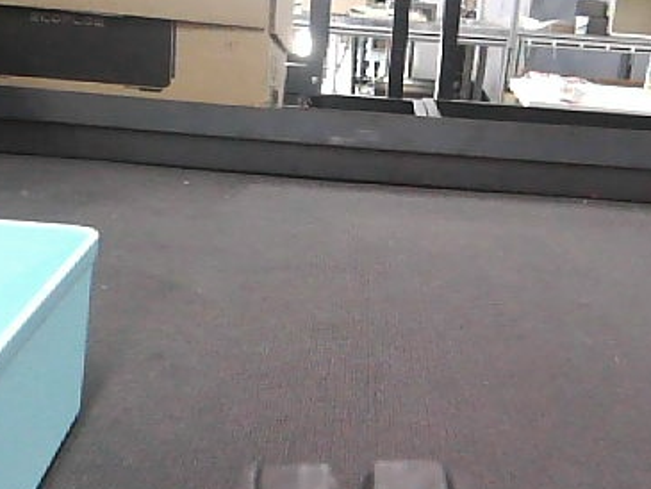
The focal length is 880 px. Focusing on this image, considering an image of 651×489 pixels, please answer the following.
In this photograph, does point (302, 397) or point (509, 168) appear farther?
point (509, 168)

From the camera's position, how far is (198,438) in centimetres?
45.7

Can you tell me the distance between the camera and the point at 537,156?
1006mm

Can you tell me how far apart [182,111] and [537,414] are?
631 mm

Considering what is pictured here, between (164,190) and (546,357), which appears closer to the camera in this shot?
(546,357)

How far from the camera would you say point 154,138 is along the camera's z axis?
1.028m

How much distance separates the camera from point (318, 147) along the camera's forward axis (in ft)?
3.334

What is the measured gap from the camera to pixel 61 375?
416 mm

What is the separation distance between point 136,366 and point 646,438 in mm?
298

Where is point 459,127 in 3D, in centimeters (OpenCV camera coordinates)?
(15.0, -13.1, 99.6)

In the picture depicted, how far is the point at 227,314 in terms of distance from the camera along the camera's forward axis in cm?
61.9

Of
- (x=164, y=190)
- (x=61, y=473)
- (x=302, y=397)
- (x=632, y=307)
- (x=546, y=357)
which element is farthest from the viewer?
(x=164, y=190)

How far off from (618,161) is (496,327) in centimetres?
46.6

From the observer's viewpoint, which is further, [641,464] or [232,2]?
[232,2]

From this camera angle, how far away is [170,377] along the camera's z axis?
0.521 meters

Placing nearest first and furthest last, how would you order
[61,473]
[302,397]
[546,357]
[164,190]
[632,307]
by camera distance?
[61,473], [302,397], [546,357], [632,307], [164,190]

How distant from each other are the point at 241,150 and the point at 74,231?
1.894 feet

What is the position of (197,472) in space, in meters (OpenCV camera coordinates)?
(-0.062, 0.110, 0.425)

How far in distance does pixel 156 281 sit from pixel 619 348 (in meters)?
0.342

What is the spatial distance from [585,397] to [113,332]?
302 millimetres

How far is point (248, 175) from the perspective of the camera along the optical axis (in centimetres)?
101.8

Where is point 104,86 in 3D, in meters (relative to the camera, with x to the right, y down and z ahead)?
(-0.253, -0.180, 1.028)

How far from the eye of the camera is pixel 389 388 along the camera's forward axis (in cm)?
52.6
